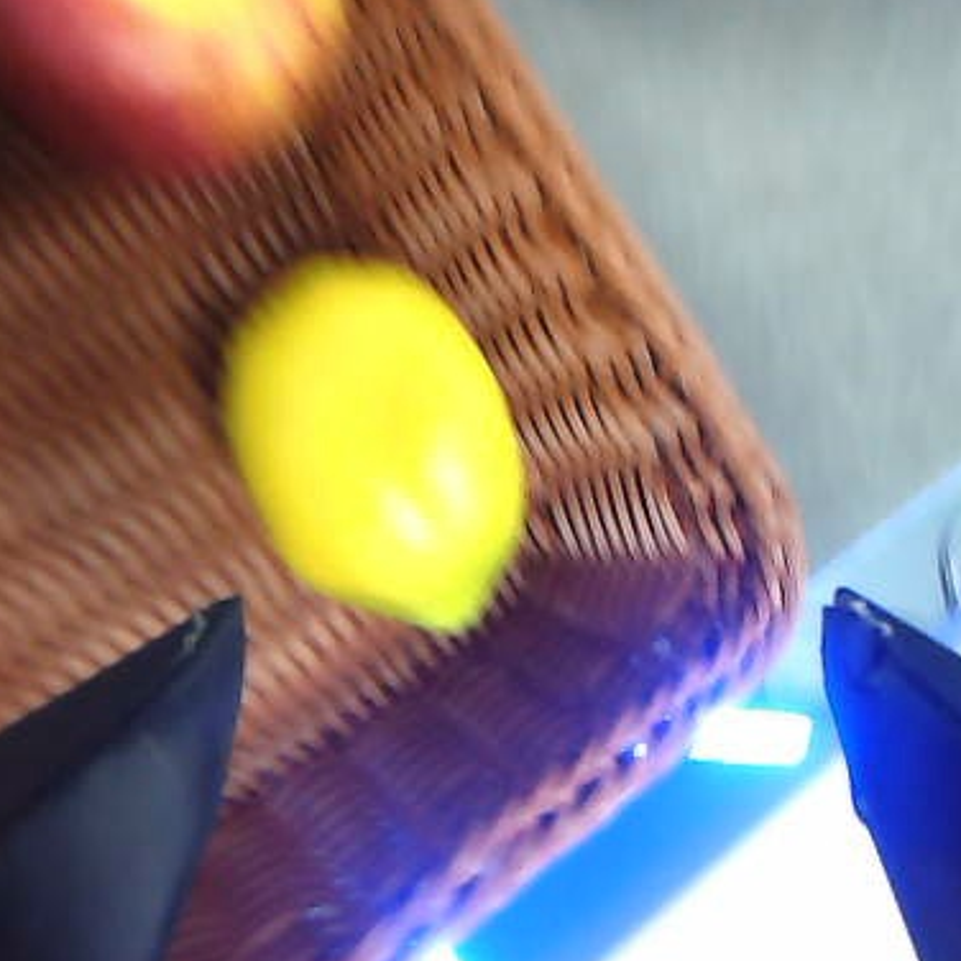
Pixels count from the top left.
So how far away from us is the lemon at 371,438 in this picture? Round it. approx. 22 cm
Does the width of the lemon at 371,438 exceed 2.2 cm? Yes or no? yes
